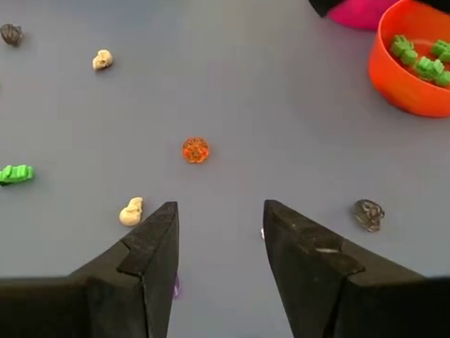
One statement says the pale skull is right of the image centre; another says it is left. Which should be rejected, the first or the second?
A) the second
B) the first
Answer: B
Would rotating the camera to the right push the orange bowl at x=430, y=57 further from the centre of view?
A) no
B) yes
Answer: A
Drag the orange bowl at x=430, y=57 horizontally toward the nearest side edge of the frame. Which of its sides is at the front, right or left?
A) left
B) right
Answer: B
